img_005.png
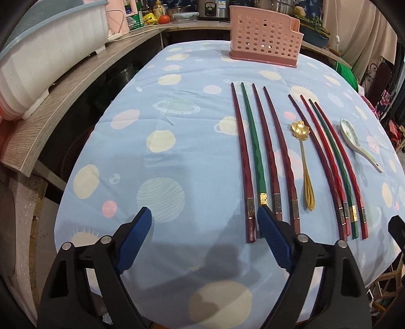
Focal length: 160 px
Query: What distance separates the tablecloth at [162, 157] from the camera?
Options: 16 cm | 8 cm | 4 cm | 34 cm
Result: 16 cm
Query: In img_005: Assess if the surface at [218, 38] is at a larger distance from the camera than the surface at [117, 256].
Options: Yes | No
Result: Yes
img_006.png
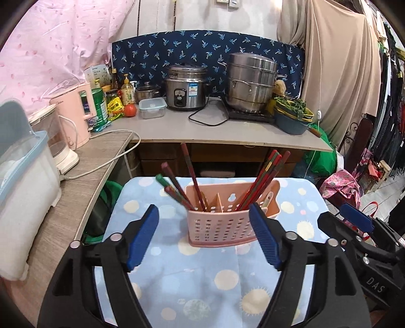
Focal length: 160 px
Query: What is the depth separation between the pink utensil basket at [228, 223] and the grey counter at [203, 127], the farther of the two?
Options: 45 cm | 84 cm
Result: 45 cm
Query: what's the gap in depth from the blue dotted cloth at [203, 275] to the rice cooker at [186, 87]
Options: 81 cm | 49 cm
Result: 49 cm
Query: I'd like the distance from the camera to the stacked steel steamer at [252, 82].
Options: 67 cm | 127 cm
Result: 67 cm
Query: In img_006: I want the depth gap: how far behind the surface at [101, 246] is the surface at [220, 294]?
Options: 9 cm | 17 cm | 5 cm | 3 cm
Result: 17 cm
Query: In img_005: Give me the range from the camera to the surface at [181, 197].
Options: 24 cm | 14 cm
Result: 14 cm
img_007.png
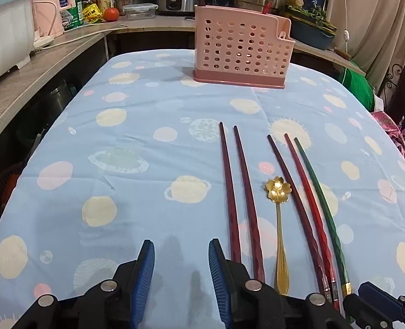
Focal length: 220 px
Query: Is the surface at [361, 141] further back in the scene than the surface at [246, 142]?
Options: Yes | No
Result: Yes
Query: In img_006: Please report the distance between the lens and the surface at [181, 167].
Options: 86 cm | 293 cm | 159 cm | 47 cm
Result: 86 cm
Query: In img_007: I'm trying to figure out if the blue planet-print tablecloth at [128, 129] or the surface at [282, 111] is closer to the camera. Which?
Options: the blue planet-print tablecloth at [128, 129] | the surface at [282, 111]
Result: the blue planet-print tablecloth at [128, 129]
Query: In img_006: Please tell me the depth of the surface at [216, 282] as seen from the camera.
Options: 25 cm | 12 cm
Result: 25 cm
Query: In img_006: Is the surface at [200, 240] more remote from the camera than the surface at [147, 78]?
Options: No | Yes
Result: No
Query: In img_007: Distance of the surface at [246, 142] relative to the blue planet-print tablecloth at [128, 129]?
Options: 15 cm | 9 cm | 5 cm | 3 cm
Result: 15 cm
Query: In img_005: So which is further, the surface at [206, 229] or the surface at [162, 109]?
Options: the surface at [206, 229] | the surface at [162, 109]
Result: the surface at [162, 109]
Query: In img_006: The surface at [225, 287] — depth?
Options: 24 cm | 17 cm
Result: 24 cm
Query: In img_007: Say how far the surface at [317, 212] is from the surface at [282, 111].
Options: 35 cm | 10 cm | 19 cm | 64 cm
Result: 19 cm
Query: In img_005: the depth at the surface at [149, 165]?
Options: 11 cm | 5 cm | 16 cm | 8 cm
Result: 16 cm
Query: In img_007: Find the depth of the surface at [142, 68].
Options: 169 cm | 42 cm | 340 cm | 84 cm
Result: 42 cm
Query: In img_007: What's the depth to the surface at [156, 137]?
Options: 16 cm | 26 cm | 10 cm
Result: 26 cm
